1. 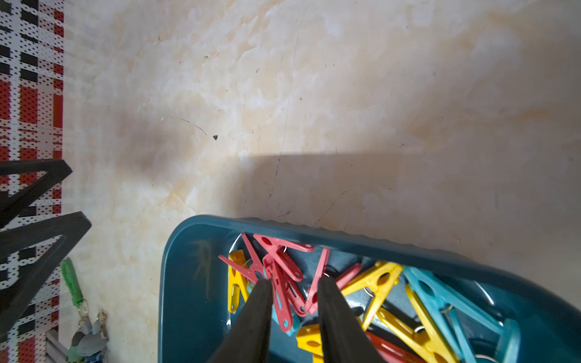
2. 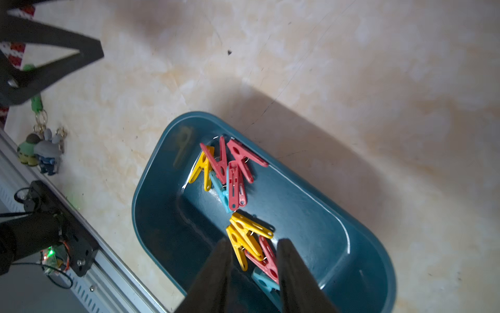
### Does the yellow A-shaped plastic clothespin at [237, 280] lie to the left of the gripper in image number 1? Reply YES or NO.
YES

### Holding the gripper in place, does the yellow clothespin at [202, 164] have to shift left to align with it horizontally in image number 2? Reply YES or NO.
NO

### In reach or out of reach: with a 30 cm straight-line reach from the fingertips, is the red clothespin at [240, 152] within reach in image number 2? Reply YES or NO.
YES

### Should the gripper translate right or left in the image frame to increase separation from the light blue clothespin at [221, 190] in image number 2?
right

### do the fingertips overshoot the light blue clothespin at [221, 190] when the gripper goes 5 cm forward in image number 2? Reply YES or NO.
NO

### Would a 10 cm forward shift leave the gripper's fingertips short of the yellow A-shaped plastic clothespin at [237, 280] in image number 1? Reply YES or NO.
NO

